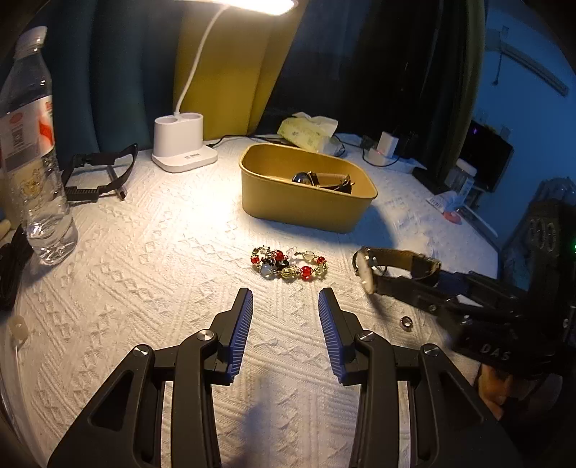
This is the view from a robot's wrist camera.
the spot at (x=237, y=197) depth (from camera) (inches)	10.9
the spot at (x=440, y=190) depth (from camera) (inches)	17.4
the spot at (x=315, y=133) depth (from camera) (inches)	16.2
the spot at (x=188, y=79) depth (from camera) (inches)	10.5
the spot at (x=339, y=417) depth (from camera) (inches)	4.2
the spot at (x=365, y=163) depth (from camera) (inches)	19.7
